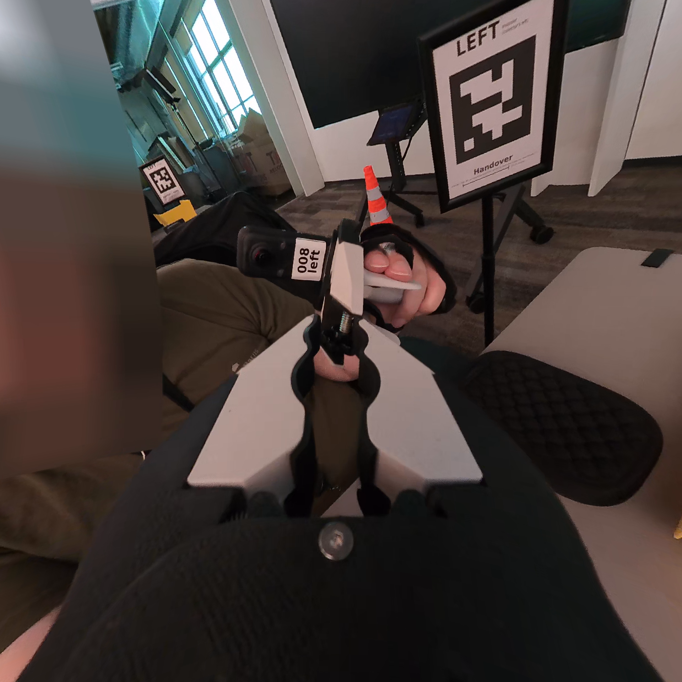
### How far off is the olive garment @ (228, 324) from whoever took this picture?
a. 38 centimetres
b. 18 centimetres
a.

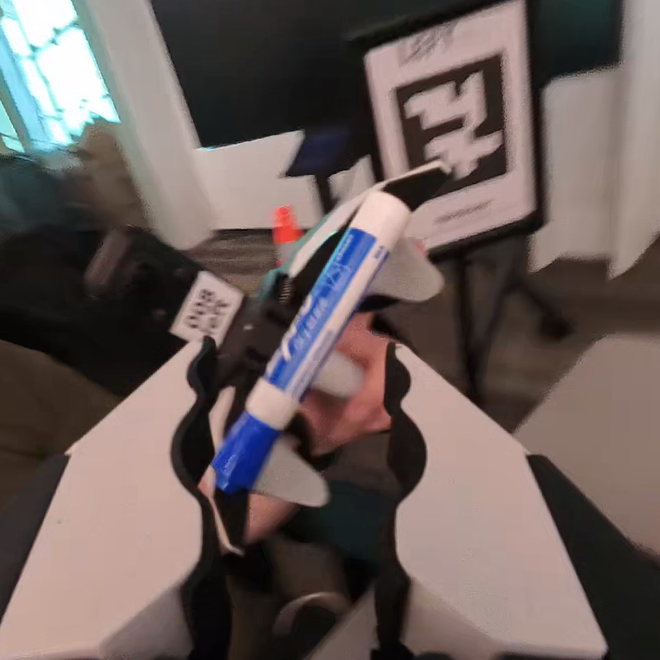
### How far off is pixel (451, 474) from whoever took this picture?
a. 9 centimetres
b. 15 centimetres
a.

